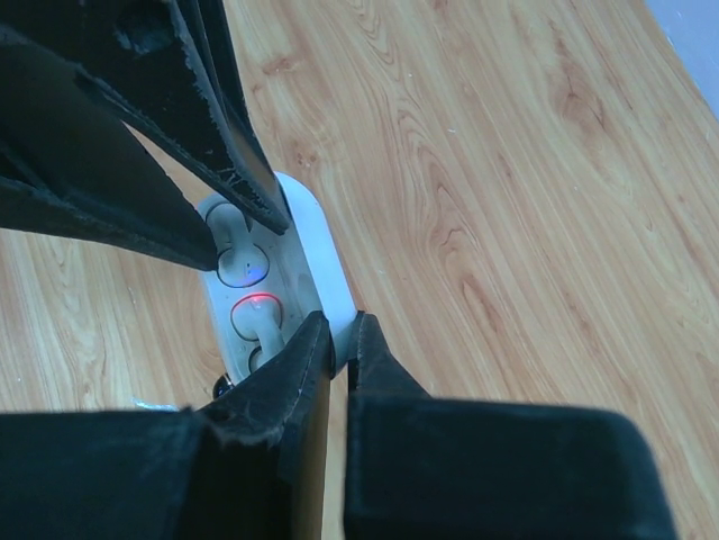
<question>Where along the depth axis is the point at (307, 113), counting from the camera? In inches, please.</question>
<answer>15.9</answer>
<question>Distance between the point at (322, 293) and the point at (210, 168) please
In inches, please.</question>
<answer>2.0</answer>
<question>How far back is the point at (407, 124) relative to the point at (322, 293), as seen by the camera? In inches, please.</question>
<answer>11.2</answer>
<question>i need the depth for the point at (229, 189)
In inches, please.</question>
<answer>4.4</answer>
